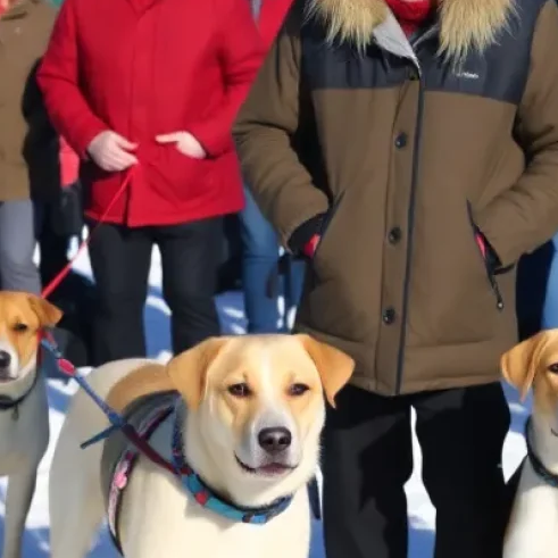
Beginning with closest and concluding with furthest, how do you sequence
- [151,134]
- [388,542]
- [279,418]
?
[279,418] < [388,542] < [151,134]

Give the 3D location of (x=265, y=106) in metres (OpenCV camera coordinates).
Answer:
(-0.04, -0.44, 4.21)

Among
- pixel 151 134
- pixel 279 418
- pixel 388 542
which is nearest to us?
pixel 279 418

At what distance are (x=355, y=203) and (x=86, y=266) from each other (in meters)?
8.61

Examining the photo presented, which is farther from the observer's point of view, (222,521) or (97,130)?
(97,130)

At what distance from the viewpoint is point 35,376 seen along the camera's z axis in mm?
5394

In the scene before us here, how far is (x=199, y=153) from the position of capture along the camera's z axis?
658 centimetres

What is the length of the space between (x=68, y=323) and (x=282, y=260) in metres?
1.21

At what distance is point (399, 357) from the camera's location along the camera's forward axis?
13.1ft

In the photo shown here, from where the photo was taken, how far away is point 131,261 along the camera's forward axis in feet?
21.4

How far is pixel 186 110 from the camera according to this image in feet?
22.0

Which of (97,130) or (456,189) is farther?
(97,130)

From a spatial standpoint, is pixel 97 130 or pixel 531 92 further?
pixel 97 130

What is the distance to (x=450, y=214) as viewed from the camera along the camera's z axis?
13.0ft

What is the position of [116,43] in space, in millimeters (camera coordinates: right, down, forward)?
(-648, -936, 6615)

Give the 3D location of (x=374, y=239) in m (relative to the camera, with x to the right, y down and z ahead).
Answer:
(0.23, -0.09, 4.00)

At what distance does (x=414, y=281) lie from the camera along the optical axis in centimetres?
397

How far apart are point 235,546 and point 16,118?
15.3ft

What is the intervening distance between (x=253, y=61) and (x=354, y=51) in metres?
2.78

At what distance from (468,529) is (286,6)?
498cm

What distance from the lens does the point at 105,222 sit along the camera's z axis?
6.48 m

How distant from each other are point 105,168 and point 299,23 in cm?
250

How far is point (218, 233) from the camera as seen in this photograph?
6.78 m
